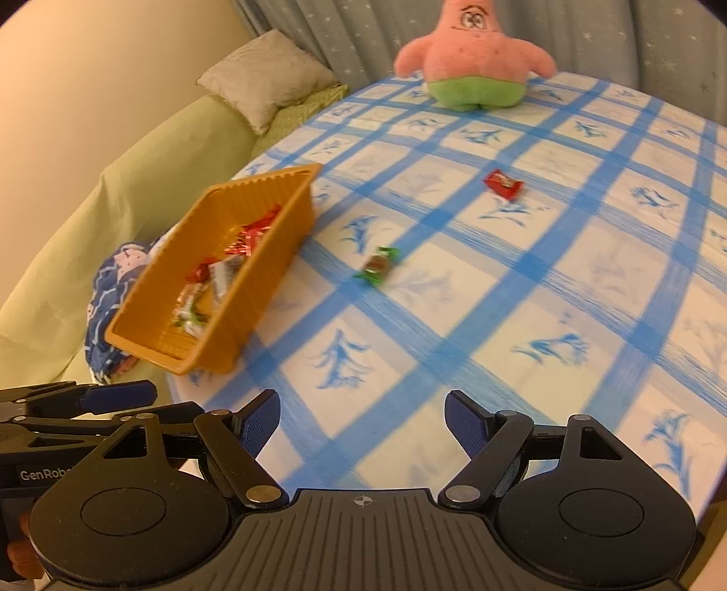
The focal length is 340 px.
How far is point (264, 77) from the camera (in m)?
1.04
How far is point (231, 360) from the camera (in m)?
0.30
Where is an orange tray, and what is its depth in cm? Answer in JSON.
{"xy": [272, 254], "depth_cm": 32.4}
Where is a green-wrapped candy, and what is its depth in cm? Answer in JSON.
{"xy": [376, 266], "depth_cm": 30.4}
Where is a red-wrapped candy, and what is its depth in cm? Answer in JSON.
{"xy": [503, 183], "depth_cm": 30.9}
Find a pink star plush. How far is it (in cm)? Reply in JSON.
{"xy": [475, 54], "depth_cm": 34.8}
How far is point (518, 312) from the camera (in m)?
0.24
